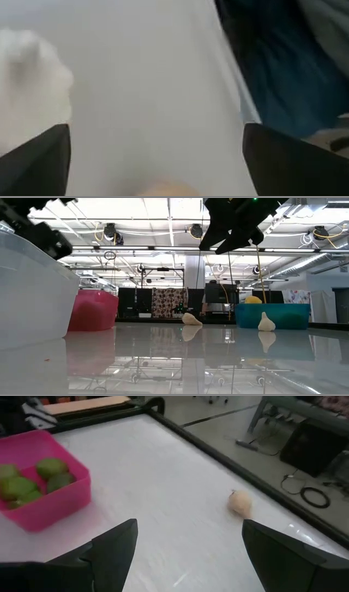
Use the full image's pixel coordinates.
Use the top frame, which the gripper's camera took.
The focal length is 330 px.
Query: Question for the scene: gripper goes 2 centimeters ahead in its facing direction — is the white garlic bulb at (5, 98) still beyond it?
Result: Yes.
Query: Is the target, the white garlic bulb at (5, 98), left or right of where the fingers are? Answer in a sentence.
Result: With respect to the fingers, the white garlic bulb at (5, 98) is located on the left.
